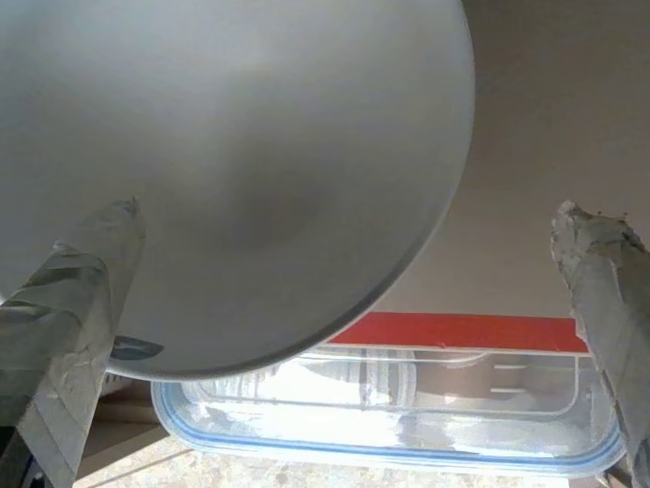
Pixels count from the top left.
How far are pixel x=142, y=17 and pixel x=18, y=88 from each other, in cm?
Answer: Straight line: 4.0 cm.
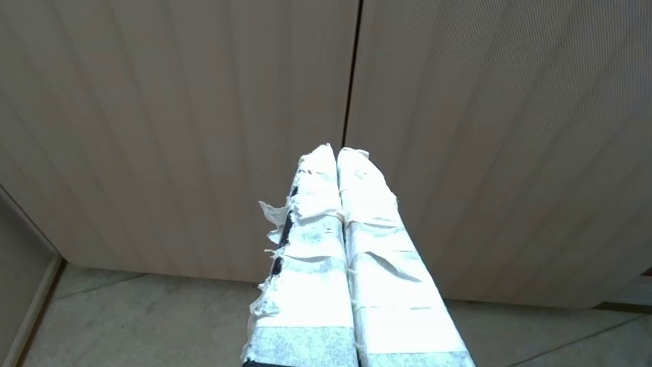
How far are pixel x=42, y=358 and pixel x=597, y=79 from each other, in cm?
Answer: Straight line: 82.2 cm.
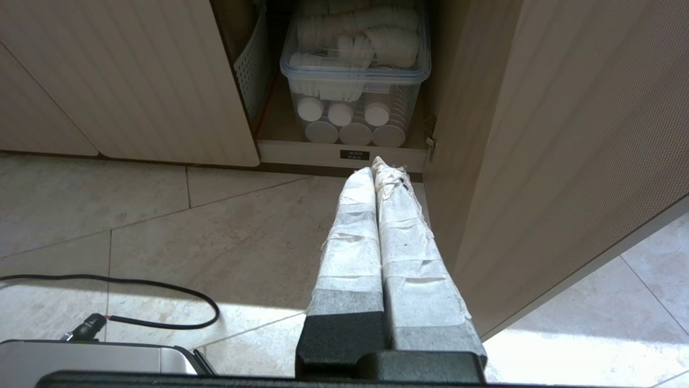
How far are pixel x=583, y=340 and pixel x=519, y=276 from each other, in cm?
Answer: Straight line: 45.4 cm.
